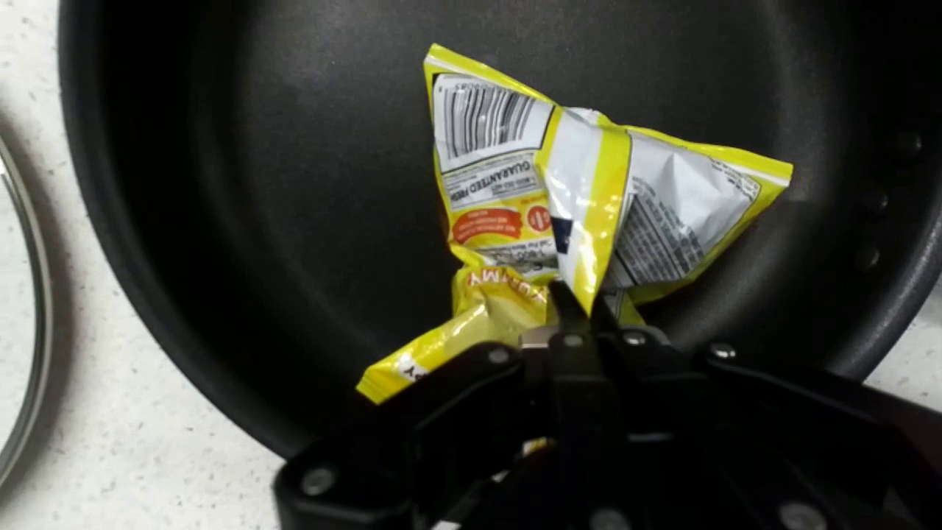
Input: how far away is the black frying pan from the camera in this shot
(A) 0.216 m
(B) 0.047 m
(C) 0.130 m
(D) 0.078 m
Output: A
